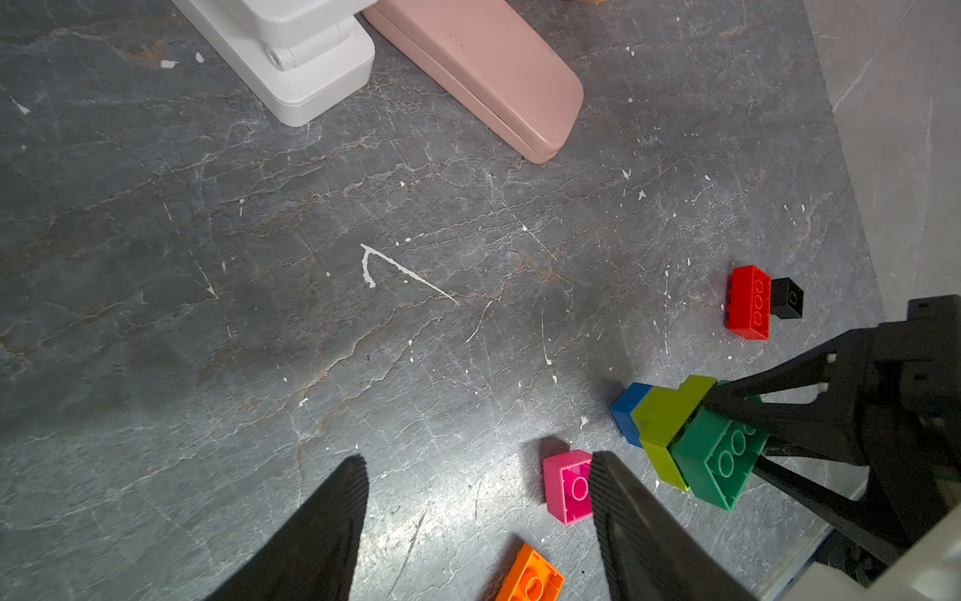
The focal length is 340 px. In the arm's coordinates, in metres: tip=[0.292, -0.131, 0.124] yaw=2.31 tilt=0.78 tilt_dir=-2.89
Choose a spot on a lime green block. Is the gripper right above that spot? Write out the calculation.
Lime green block: pixel (662, 414)
Where the gripper would land: (399, 419)
Offset right in the image ≈ 0.159 m
Offset up in the image ≈ -0.002 m
Image right, in the arm's axes = (cos(yaw), sin(yaw)) = (cos(2.31), sin(2.31)) = (-0.674, 0.739)
Image up, in the arm's axes = (-sin(yaw), cos(yaw)) = (-0.739, -0.674)
Move = offset right × image right + offset up × image up = 0.159 × (-0.674, 0.739) + (-0.002) × (-0.739, -0.674) = (-0.106, 0.119) m
Goal = tip + move = (0.292, -0.131) + (-0.106, 0.119) = (0.186, -0.012) m
Distance to move = √((-0.106)² + 0.119²) = 0.159 m
Lined up (within 0.02 m)? 0.159 ≥ 0.02, so no
